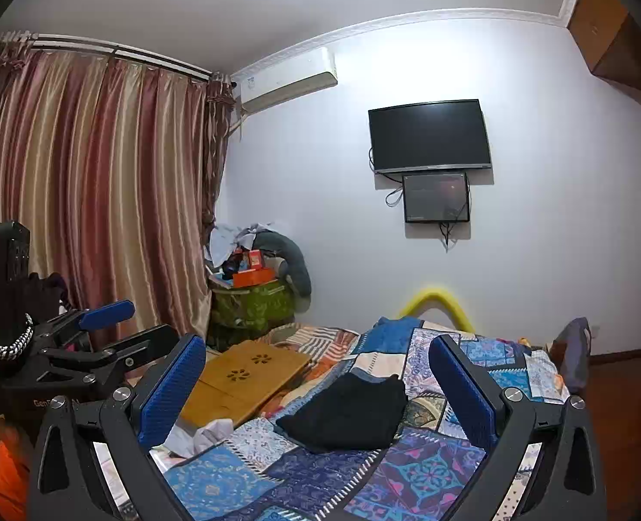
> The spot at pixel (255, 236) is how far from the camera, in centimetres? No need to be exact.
187
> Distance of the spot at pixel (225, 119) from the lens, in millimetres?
2085
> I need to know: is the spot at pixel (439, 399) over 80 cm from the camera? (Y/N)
N
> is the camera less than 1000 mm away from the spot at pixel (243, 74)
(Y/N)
N
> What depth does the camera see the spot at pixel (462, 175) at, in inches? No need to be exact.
53
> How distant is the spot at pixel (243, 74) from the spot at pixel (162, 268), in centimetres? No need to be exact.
189
